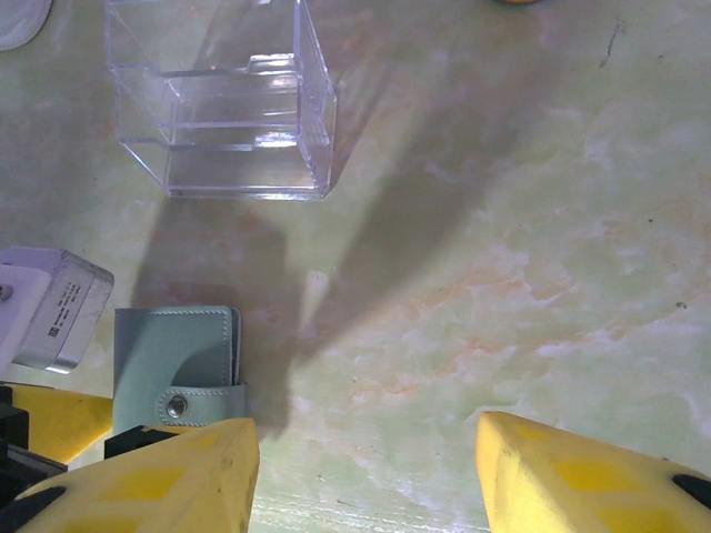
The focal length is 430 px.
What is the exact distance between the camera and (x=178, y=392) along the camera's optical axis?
0.223 metres

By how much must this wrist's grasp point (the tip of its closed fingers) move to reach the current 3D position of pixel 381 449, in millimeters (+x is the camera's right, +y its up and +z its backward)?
(10, -58, -131)

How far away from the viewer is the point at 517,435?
0.078m

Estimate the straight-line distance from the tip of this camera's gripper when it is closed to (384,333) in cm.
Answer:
13.7

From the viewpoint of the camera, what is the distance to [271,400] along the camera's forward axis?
0.786 ft

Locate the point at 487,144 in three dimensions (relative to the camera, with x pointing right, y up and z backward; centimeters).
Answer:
(6.8, 6.4, -22.7)

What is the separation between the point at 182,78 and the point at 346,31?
10.8cm

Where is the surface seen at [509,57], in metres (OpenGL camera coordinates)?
(0.080, 0.112, -0.228)

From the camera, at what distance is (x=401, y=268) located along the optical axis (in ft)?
0.756

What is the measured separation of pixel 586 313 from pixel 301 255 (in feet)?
0.490

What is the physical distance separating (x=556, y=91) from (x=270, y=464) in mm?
250

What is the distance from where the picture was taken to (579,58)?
220 mm

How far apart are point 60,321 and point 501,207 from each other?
20.3 centimetres

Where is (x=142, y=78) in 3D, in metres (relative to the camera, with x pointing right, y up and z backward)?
(-0.141, 0.123, -0.279)

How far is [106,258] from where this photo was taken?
0.894ft

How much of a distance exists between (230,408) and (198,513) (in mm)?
171

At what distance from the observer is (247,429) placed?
8.7 cm

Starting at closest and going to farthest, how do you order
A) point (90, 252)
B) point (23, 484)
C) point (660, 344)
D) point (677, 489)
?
point (677, 489) < point (23, 484) < point (660, 344) < point (90, 252)

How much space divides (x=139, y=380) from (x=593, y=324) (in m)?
0.239

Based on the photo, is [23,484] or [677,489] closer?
[677,489]

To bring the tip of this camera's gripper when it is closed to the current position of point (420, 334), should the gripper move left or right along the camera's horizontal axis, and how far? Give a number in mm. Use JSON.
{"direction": "right", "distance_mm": 30}

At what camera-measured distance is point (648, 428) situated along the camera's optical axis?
0.651ft

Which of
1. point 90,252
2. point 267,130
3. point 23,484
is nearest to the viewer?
point 23,484

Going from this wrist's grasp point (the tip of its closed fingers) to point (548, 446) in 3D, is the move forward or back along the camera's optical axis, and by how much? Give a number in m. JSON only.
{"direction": "back", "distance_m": 0.020}

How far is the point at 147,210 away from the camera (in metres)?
0.269

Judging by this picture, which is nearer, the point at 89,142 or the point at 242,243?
the point at 242,243

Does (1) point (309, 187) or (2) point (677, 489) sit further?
(1) point (309, 187)
